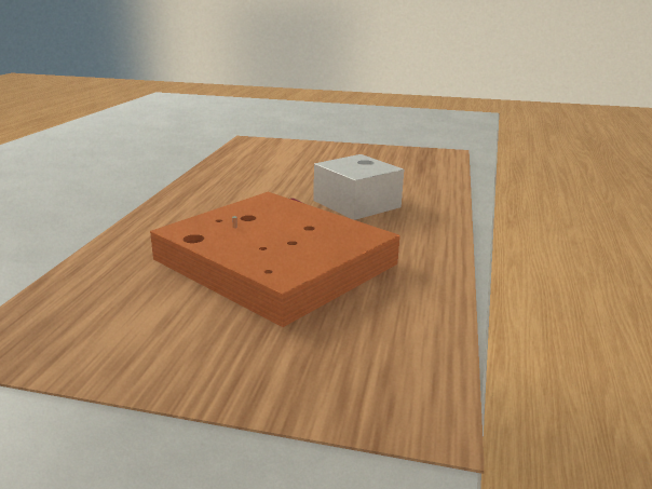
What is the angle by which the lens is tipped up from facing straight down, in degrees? About 66°
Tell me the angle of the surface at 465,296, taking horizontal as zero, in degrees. About 0°
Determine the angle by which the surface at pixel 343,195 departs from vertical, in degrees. About 0°
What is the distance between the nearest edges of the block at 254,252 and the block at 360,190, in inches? About 2 inches
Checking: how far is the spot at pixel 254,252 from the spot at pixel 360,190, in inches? About 7 inches
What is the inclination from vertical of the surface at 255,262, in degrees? About 90°
